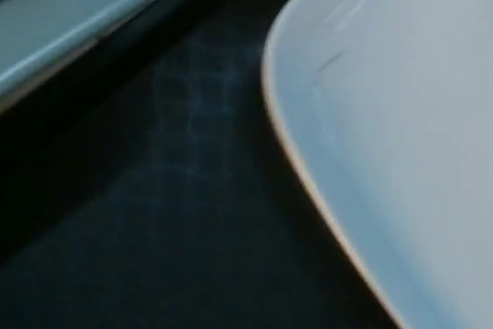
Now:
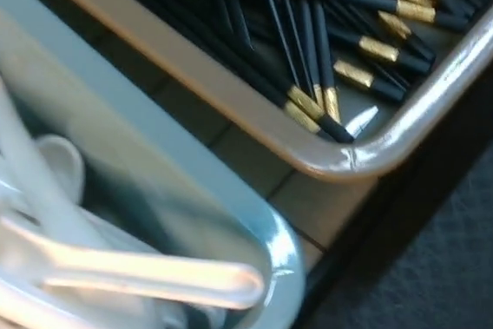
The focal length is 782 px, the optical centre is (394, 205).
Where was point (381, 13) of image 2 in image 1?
out of view
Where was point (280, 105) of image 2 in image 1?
out of view
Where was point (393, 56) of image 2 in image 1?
out of view
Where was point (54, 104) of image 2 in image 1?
out of view
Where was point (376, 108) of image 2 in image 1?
out of view
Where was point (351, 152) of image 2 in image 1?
out of view
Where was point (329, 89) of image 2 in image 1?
out of view
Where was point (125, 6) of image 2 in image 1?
out of view
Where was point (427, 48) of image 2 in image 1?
out of view
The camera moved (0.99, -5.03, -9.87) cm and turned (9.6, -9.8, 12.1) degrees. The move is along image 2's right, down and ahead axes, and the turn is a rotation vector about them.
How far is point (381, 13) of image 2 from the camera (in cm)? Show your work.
Same point in image 1: out of view, so can't triangulate
Estimated depth ≈ 40.4 cm
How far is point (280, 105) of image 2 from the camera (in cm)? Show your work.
Same point in image 1: out of view, so can't triangulate
Estimated depth ≈ 37.2 cm
